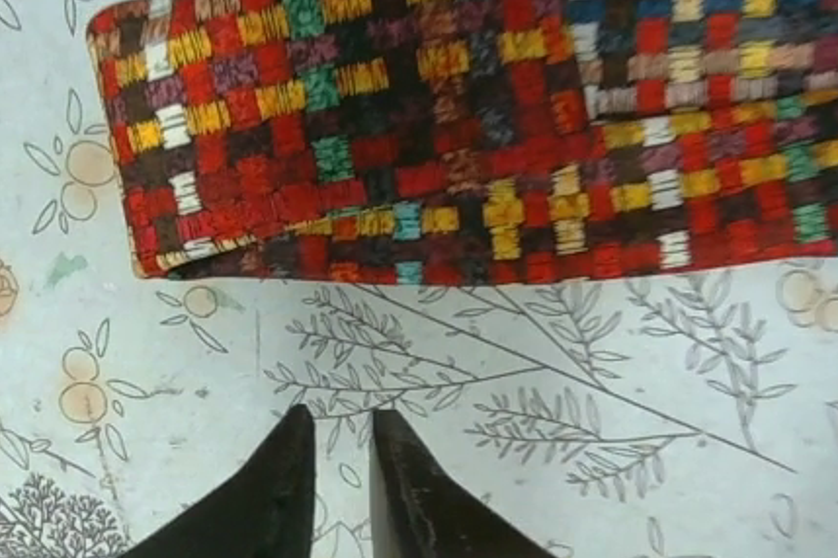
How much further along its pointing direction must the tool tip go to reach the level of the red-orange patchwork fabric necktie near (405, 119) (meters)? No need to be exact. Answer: 0.04 meters
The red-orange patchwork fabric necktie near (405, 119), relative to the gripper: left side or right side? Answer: right
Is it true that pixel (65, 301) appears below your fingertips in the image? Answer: no
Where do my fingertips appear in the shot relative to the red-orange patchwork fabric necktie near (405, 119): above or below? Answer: below
